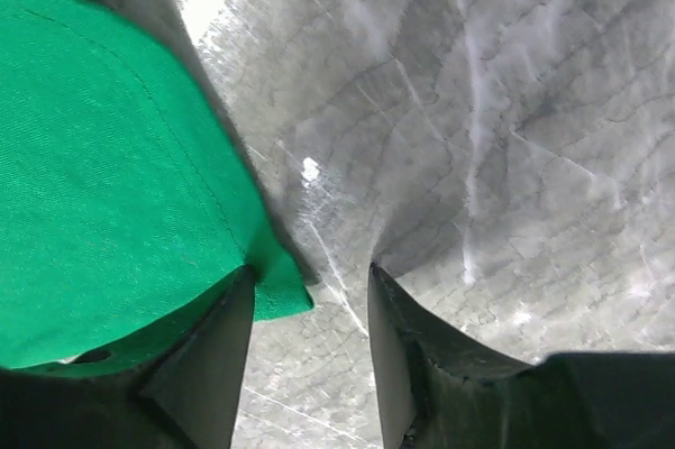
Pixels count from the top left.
How far past the fingertips, in the pointing direction, is the green cloth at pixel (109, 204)?
=> Roughly 13 millimetres ahead of the tips.
Before grasping the green cloth, does the gripper need to go left? Return a boolean.
=> True
